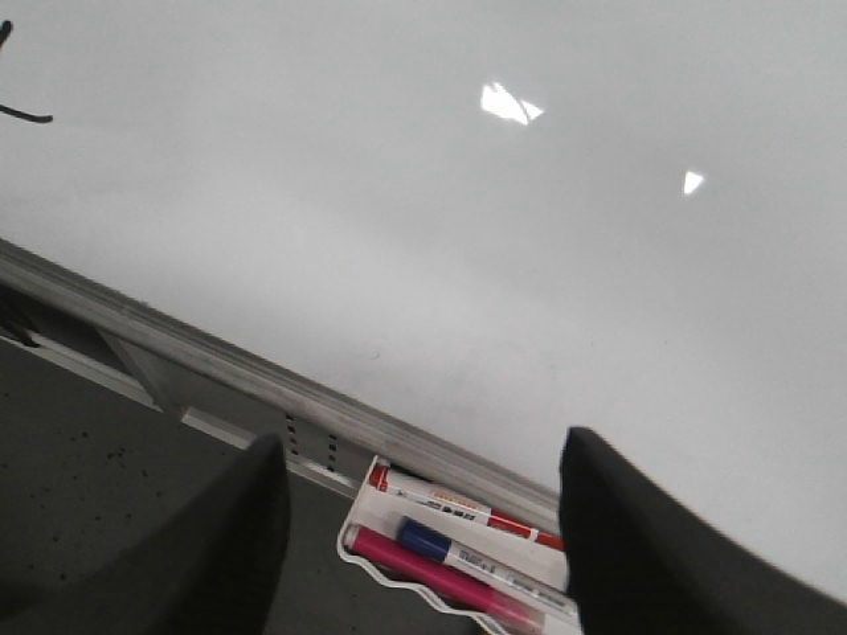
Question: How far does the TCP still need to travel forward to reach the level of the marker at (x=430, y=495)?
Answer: Something like 10.0 in.

